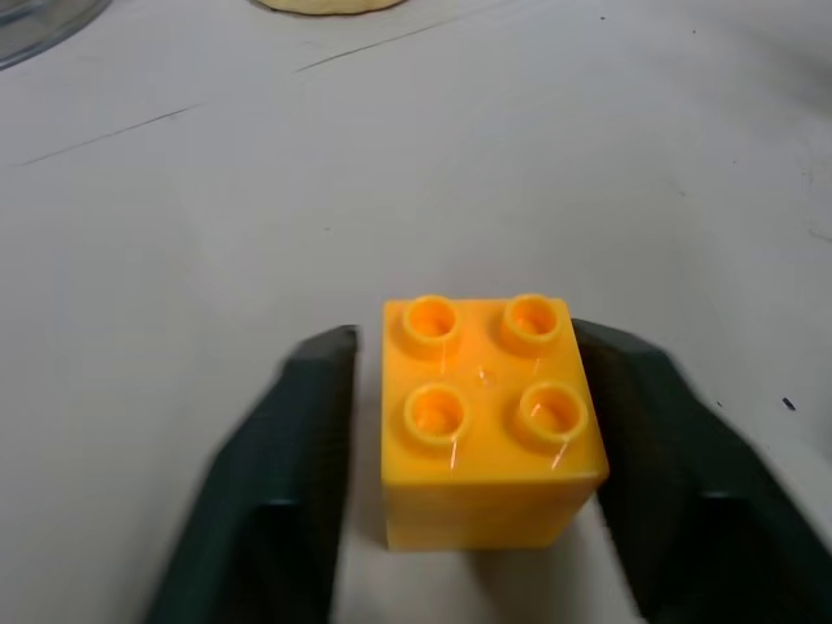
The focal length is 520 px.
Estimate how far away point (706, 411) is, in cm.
6.7
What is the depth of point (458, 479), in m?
0.071
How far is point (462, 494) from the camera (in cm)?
7.5
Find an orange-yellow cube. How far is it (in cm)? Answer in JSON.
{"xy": [488, 415], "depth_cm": 7.7}
